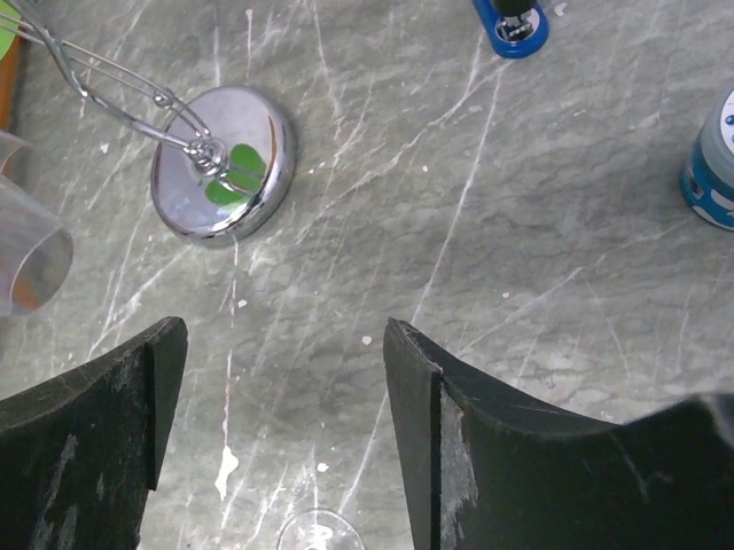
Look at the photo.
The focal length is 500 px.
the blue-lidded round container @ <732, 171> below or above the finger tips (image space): Above.
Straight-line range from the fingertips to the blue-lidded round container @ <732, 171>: 0.226 m.
